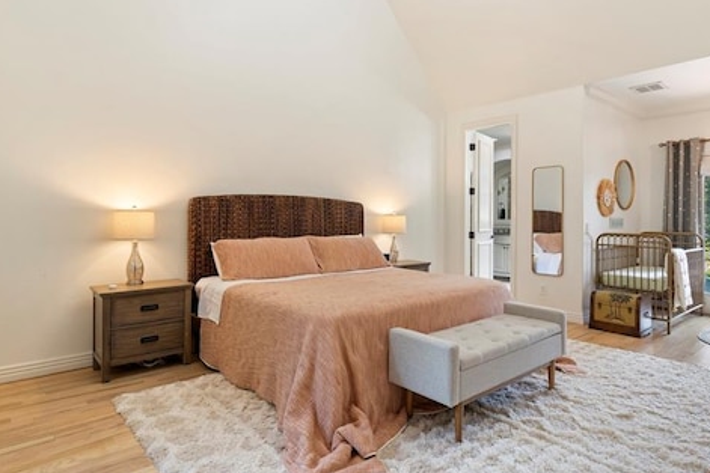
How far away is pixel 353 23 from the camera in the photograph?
4.78 metres

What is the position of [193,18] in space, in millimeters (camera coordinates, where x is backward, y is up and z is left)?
(-3703, 1910, 1405)

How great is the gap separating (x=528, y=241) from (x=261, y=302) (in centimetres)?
349

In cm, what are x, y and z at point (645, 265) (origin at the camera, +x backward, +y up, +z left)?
(-478, -33, -333)

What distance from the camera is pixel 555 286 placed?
15.7 ft

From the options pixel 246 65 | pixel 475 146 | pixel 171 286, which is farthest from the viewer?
pixel 475 146

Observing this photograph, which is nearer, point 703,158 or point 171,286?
point 171,286

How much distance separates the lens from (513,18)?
13.8 feet

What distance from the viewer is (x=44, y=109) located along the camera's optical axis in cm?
312

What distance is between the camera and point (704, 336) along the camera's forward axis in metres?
4.12

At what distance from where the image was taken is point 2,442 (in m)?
2.33

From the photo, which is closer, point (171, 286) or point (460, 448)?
point (460, 448)

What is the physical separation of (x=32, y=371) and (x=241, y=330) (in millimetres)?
1613

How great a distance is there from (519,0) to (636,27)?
1.08 metres

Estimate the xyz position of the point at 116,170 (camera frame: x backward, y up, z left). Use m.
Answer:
(-3.44, 0.53, 1.88)

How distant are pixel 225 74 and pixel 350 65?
1539mm

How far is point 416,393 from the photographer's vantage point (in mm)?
2500

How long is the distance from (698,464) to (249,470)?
2078 mm

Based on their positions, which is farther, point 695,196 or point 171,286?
point 695,196

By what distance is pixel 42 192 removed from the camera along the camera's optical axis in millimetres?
3165

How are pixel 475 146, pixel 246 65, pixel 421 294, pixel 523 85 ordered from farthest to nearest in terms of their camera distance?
pixel 475 146
pixel 523 85
pixel 246 65
pixel 421 294

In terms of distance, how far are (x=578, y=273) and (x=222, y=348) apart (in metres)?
3.69

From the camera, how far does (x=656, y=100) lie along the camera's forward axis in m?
4.97
